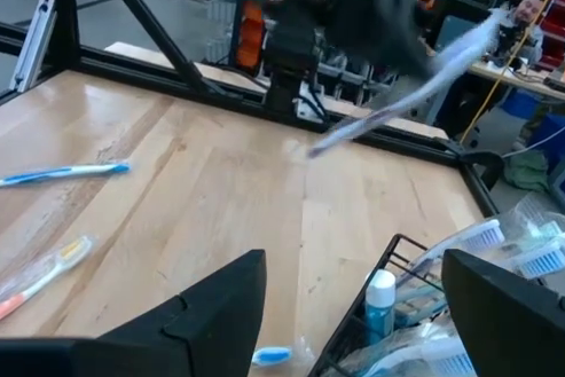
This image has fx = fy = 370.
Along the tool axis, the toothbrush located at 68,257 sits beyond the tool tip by 19 cm.
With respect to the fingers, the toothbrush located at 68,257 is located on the left.
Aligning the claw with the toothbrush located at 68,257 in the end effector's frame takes 23 cm to the left and 11 cm down.
